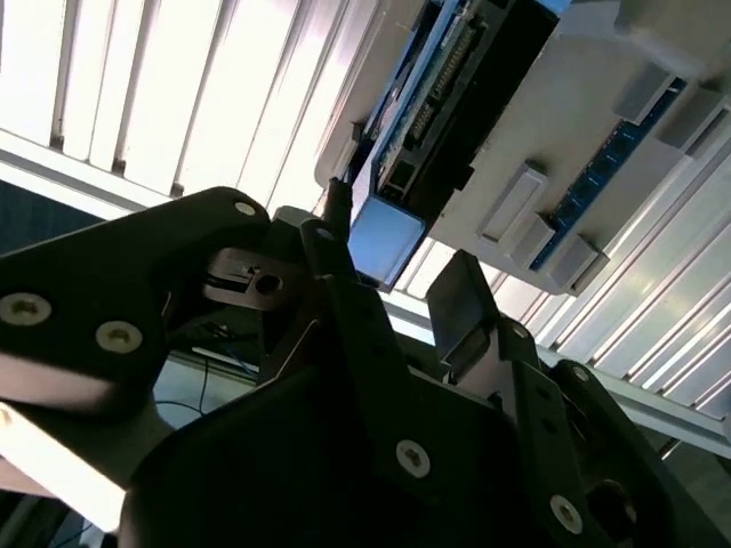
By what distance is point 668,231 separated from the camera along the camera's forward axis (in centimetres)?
31.8

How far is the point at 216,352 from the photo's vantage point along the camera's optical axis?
45.64 inches

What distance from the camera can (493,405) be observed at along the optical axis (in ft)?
0.318

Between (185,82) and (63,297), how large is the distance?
0.244m

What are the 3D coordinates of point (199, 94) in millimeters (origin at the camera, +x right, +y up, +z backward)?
(-101, 108, -276)

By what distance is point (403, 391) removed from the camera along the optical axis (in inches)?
3.07

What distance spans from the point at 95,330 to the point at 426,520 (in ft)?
0.183

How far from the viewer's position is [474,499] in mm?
72

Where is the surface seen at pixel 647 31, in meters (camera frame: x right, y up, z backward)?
(0.083, 0.070, -0.131)

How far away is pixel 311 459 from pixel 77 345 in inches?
1.46

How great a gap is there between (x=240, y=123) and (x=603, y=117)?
0.736 feet

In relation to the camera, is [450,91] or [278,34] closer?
[450,91]

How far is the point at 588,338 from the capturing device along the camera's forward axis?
0.369 m

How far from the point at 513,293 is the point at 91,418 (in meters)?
0.322

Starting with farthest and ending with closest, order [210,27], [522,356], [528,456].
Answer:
[210,27] > [522,356] > [528,456]

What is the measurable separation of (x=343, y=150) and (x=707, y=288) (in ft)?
0.973

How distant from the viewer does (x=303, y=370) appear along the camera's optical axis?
0.271 ft

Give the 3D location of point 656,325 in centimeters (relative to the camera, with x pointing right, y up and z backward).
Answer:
(23.5, -4.5, -36.1)

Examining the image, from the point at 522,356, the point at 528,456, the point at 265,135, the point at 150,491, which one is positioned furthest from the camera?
the point at 265,135

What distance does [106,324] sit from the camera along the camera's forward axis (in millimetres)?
67

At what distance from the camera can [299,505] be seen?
2.39 inches

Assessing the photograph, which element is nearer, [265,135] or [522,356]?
[522,356]

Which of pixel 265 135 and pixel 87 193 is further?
pixel 87 193
